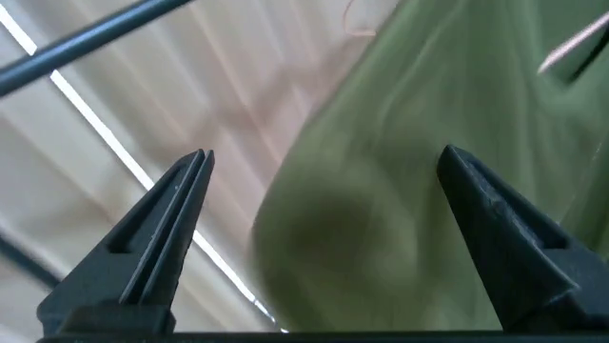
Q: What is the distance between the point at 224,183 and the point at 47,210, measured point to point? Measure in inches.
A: 13.2 in
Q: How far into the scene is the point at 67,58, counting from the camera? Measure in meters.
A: 0.382 m
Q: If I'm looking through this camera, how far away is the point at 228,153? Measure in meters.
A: 0.668 m
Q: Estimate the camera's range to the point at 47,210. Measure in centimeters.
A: 57.2 cm
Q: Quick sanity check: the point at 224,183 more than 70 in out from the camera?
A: no
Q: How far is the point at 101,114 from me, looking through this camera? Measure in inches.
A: 20.9 in
